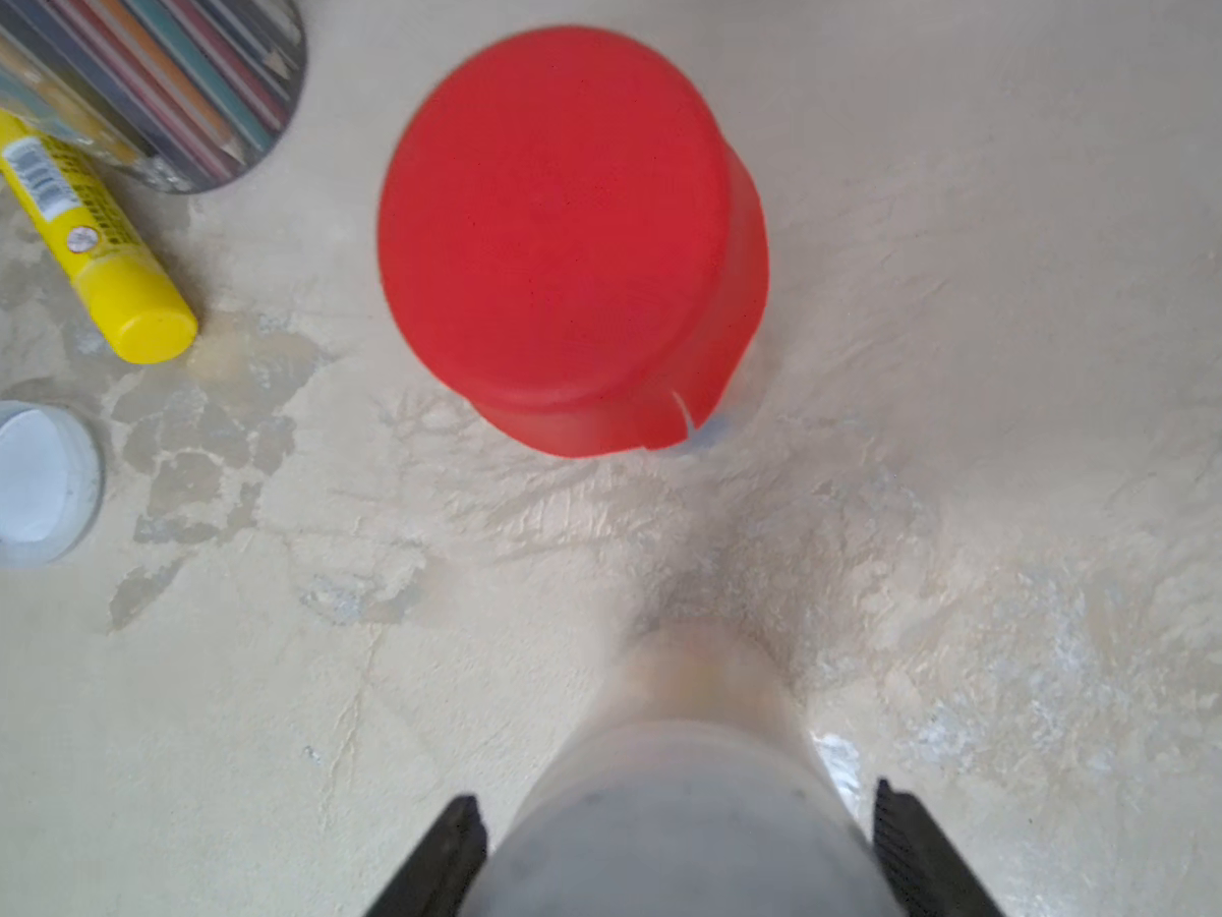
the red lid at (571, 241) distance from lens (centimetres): 12.2
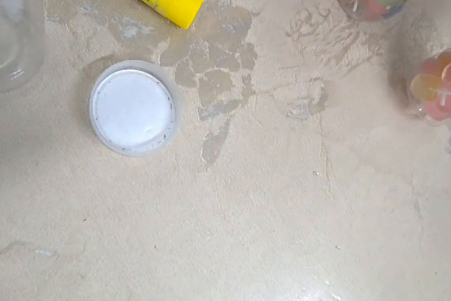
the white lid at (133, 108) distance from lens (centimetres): 24.0
